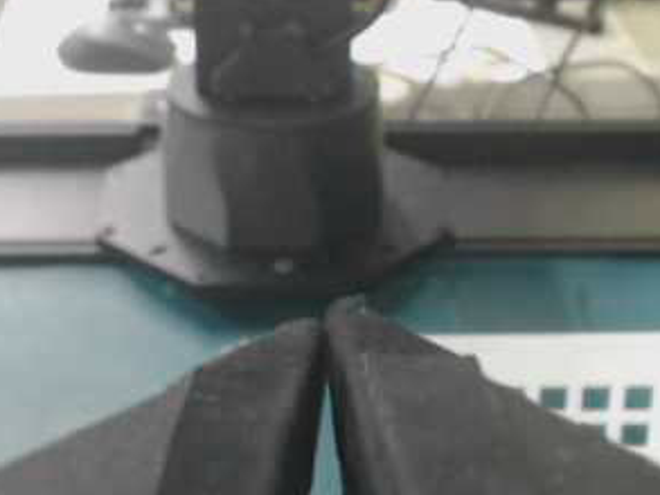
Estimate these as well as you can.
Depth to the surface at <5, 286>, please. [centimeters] 75.3
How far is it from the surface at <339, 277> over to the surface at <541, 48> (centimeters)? 87.1
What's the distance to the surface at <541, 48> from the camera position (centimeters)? 153.8
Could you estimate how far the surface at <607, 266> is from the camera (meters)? 0.781
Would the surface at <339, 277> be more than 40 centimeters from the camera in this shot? Yes
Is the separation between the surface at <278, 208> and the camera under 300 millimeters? No
